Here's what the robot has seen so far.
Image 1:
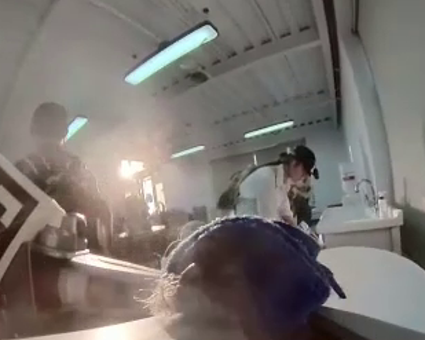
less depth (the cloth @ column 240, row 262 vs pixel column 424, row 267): The cloth @ column 240, row 262
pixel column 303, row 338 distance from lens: 63 millimetres
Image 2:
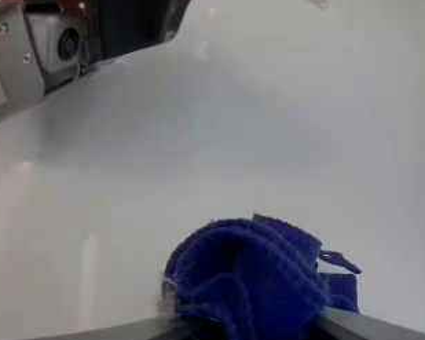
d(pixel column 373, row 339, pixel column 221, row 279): 65 millimetres
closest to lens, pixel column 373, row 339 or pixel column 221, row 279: Pixel column 373, row 339
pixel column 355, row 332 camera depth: 49 millimetres
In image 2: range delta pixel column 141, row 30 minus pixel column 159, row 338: 54 millimetres
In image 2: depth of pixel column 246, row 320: 73 millimetres
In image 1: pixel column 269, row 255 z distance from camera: 74 millimetres
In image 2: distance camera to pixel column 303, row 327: 67 millimetres
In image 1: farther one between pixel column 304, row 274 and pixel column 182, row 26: Pixel column 182, row 26
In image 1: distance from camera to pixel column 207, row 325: 68 millimetres
